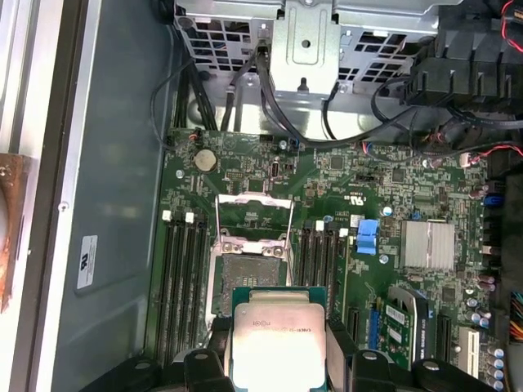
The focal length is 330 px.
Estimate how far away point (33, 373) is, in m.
0.146
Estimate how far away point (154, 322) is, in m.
0.293
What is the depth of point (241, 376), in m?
0.146
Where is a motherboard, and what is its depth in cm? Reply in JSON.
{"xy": [274, 218], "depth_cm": 30.0}
